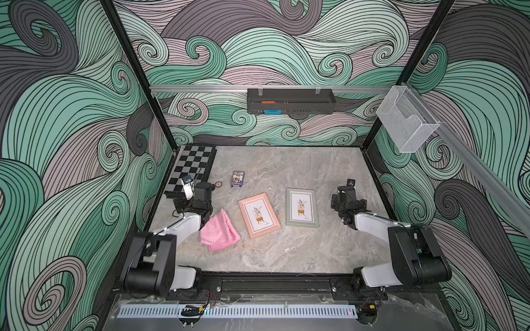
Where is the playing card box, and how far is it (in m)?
(237, 181), 1.051 m
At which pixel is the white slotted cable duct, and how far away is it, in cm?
(158, 313), 70.4 cm
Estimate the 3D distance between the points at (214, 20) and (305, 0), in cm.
34.8
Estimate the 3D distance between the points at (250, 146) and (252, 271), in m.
0.716
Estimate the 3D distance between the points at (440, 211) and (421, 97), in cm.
46.5
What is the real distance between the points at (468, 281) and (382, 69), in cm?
85.9
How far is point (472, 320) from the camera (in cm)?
64.3
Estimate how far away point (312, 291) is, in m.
0.756
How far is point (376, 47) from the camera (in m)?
0.847
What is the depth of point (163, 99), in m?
1.027
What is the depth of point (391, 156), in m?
1.042
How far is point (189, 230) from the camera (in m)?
0.581
